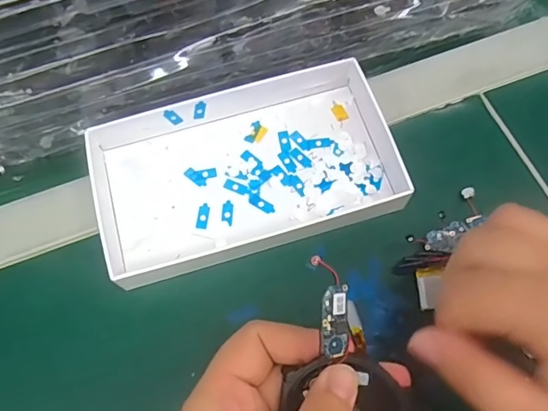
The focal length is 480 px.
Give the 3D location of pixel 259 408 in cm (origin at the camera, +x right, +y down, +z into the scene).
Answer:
(-0.6, 8.0, 19.2)

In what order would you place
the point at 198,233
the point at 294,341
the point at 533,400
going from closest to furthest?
the point at 533,400 < the point at 294,341 < the point at 198,233

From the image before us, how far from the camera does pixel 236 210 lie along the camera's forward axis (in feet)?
0.974

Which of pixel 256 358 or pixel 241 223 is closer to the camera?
pixel 256 358

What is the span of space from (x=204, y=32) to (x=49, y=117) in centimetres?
10.9

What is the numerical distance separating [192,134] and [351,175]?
10.6cm

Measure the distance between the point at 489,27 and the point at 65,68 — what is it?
285 millimetres

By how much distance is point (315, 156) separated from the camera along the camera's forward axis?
0.308 m

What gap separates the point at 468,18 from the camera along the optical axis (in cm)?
33.6

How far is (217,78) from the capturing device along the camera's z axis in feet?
1.036

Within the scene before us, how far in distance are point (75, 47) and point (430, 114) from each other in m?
0.222

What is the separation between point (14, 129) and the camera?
29.7 cm

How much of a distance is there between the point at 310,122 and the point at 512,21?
17.7 centimetres

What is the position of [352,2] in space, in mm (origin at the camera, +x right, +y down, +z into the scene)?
(51, -133, 317)

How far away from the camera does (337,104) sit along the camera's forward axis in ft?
1.056

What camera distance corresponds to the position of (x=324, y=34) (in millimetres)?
309

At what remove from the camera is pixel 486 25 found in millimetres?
343

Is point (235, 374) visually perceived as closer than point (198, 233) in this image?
Yes

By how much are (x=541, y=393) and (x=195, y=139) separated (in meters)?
0.232

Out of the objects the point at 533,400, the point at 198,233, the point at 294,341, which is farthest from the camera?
the point at 198,233

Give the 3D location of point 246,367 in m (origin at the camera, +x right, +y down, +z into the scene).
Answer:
(-0.011, 0.064, 0.193)

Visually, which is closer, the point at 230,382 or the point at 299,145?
the point at 230,382

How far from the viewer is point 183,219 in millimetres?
296
